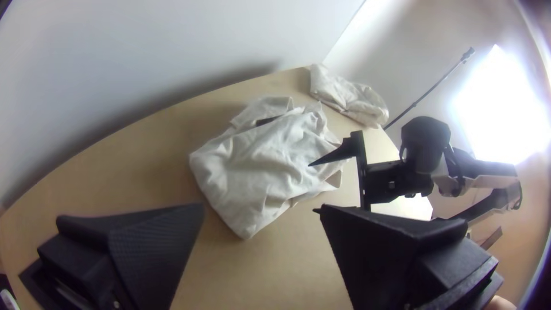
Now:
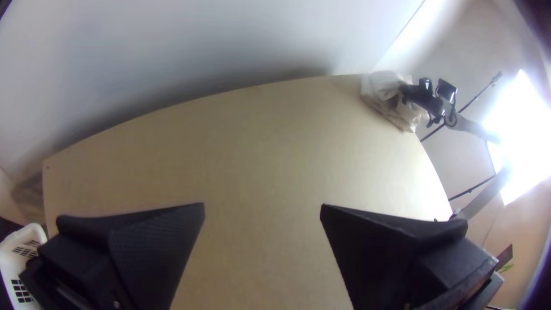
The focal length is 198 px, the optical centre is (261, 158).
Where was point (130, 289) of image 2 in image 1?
on the gripper
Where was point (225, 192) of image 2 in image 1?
hidden
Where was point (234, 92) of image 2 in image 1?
[146, 124]
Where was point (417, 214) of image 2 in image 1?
hidden
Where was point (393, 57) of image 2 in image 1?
[348, 41]
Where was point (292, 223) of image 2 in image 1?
[230, 281]
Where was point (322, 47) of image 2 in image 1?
[259, 43]
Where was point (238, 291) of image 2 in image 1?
out of view
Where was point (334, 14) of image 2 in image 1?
[267, 0]
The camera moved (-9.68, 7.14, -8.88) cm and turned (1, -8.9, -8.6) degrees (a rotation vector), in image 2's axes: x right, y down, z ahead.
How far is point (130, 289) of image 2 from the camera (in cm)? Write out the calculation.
Same point in image 1: it moves with the camera, so can't triangulate
Depth ≈ 4.2 cm
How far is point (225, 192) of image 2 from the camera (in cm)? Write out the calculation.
Same point in image 1: hidden, so can't triangulate
Depth ≈ 36.1 cm
